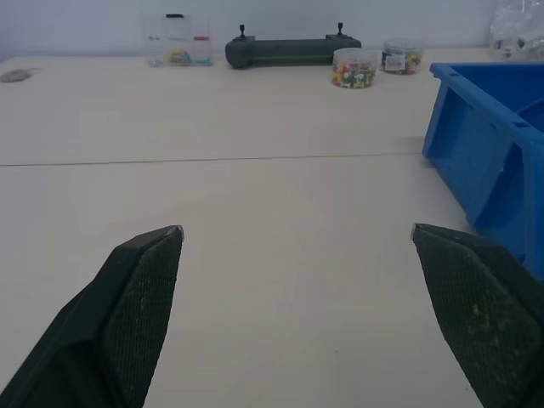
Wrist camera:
The Euclidean distance from the surface at <486, 135> to the surface at <507, 351> measures seven inches.
Along the camera's viewing axis, the surface at <478, 105> is eight inches out.
The surface at <486, 135> is at a depth of eight inches.
From the surface at <458, 333> to the surface at <124, 259> it is three inches.
